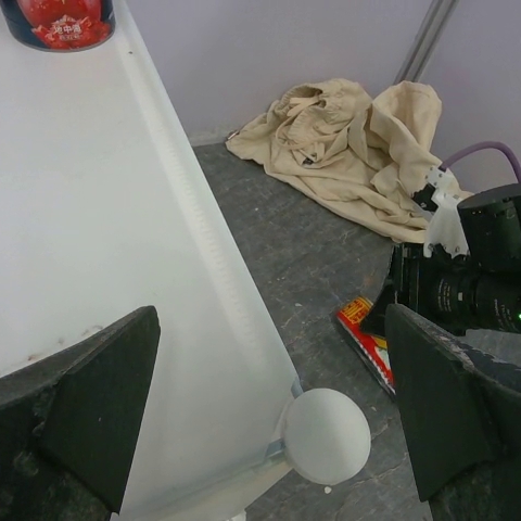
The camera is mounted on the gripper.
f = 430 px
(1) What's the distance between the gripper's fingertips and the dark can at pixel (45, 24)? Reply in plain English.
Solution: From the end effector fingertips to the dark can at pixel (45, 24) it is 10.2 inches.
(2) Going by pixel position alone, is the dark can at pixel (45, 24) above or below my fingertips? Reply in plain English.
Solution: The dark can at pixel (45, 24) appears above the fingertips in the image.
